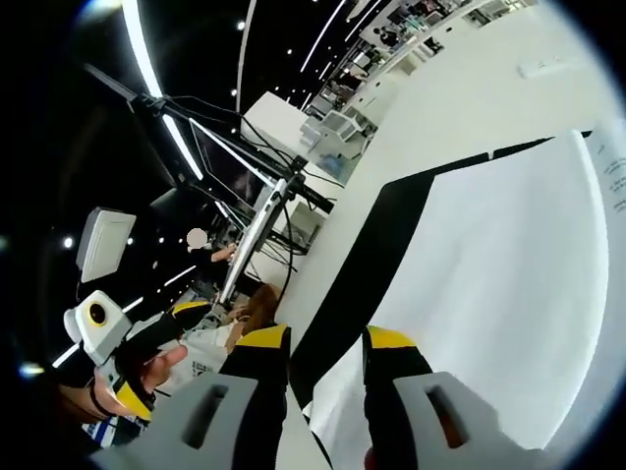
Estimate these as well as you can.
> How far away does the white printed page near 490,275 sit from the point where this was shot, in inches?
About 3.6 in from the camera.
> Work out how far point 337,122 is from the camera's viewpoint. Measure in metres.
Around 2.832 m.
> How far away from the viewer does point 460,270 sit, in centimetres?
The camera is 11.8 cm from point 460,270.
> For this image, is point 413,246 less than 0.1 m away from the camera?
No
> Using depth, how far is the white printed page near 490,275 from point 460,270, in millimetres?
Best guess: 27 mm.
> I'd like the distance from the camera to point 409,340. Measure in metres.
About 0.086 m from the camera.
